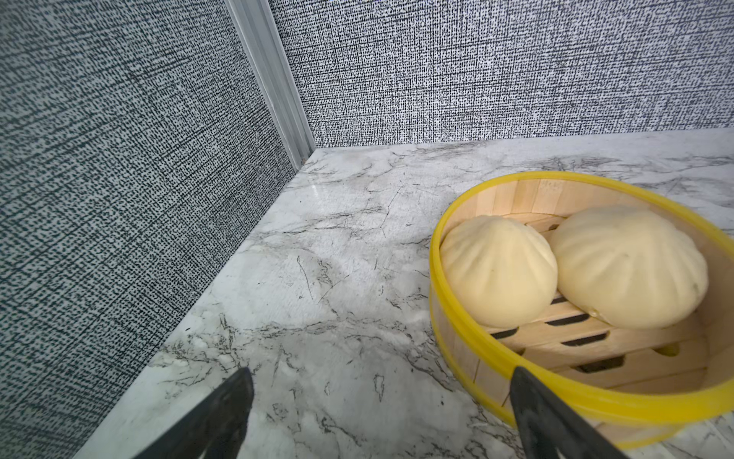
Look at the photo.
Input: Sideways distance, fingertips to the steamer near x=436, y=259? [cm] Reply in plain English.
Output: Maybe 3.7 centimetres right.
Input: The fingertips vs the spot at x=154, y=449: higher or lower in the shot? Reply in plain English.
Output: In the shot, the fingertips appear higher than the spot at x=154, y=449.
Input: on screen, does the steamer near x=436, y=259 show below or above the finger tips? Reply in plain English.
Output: In the photo, the steamer near x=436, y=259 is above the finger tips.
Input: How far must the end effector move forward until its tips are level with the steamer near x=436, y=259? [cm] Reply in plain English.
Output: 6.8 centimetres along the approach axis.
